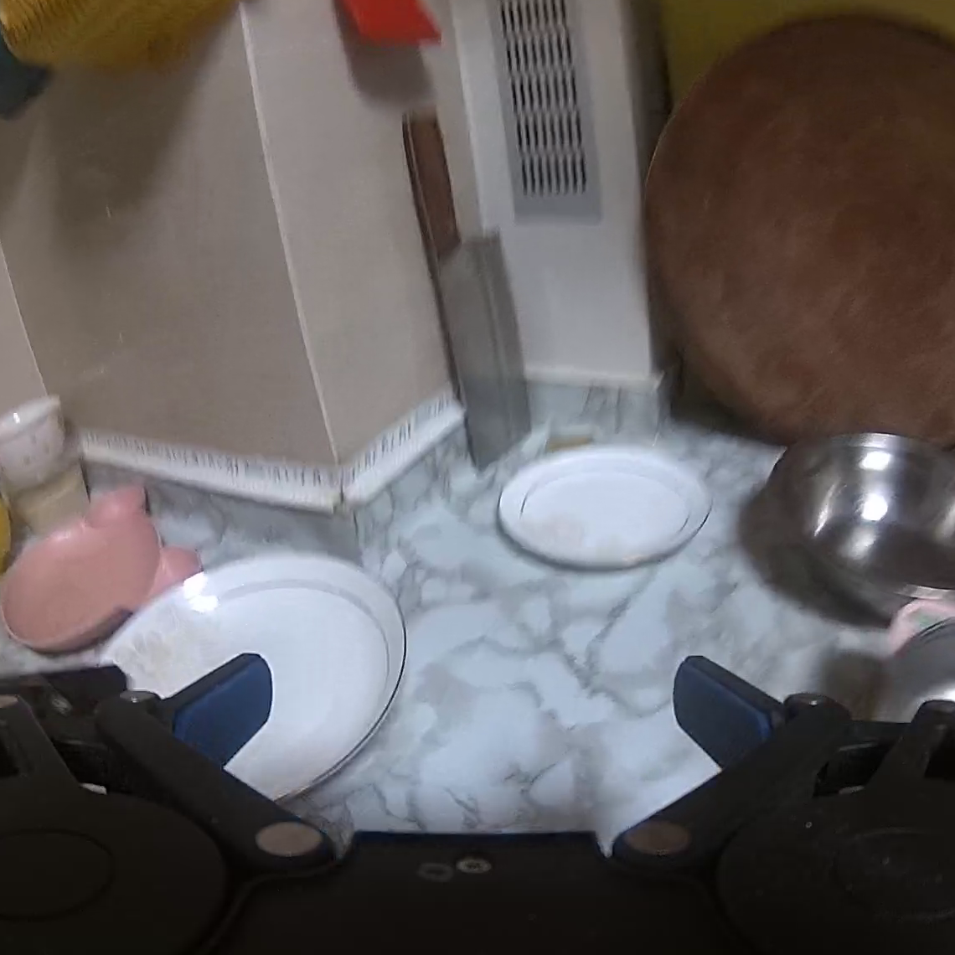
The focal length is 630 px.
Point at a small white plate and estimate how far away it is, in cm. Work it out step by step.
Pixel: (602, 509)
Edges: (498, 511), (710, 503)
Size in the image = sqrt((710 - 498)^2 + (511 - 503)^2) = 212 px
True size ≈ 15.6 cm
Depth = focal length * true size / size in the image = 630 * 15.6 / 212 = 46.4 cm
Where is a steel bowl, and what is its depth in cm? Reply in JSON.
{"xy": [898, 521], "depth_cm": 36.9}
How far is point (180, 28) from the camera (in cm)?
25.9
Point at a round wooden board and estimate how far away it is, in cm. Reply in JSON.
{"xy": [861, 228], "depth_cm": 35.5}
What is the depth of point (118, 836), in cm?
5.0
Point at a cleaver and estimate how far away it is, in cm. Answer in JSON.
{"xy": [479, 312], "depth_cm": 49.3}
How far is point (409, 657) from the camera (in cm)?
35.2
